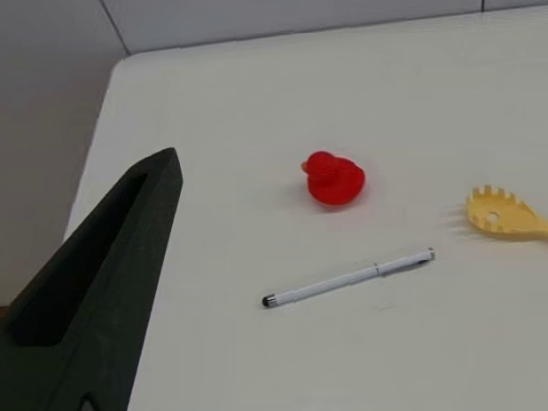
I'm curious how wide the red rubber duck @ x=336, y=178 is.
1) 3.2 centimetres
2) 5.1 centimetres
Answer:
2) 5.1 centimetres
